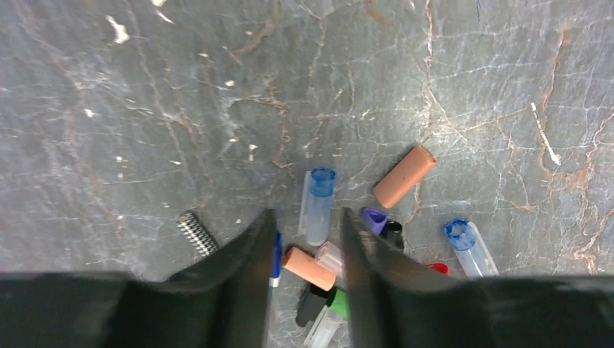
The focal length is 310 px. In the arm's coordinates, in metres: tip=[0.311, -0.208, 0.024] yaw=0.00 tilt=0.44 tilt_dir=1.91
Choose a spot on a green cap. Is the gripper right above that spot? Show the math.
Green cap: at (337, 302)
Going straight down, the gripper lands at: (311, 201)
Offset right in the image ≈ 0.016 m
Offset up in the image ≈ -0.067 m
Image right, in the arm's axes = (cos(yaw), sin(yaw)) = (cos(0.00), sin(0.00)) = (1.000, 0.000)
Image up, in the arm's axes = (-sin(yaw), cos(yaw)) = (0.000, 1.000)
Move = offset right × image right + offset up × image up = 0.016 × (1.000, 0.000) + (-0.067) × (0.000, 1.000) = (0.016, -0.067) m
Goal = tip + move = (0.311, -0.208) + (0.016, -0.067) = (0.327, -0.275) m
Distance to move = √(0.016² + (-0.067)²) = 0.069 m
Lined up (within 0.02 m)? 0.069 ≥ 0.02, so no
